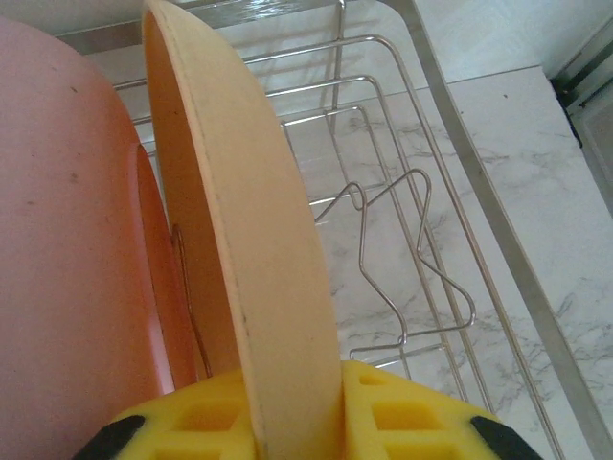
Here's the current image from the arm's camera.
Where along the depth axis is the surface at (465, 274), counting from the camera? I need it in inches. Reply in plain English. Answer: The estimated depth of the surface at (465, 274) from the camera is 10 in.
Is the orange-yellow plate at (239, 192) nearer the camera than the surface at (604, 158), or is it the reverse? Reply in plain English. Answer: Of the orange-yellow plate at (239, 192) and the surface at (604, 158), the one in front from the camera's view is the orange-yellow plate at (239, 192).
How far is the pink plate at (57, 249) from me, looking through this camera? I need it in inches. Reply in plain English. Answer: The depth of the pink plate at (57, 249) is 3 in.
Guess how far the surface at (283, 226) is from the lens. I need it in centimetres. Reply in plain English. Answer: The camera is separated from the surface at (283, 226) by 7 cm.
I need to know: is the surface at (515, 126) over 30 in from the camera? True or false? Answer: False
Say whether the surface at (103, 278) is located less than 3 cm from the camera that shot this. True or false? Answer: False
